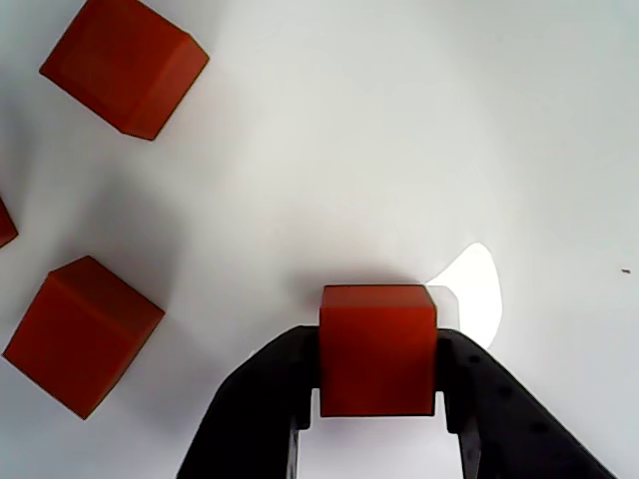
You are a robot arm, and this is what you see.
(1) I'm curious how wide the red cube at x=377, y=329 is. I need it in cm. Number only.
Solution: 2.1
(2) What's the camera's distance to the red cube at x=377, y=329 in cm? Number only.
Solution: 9.9
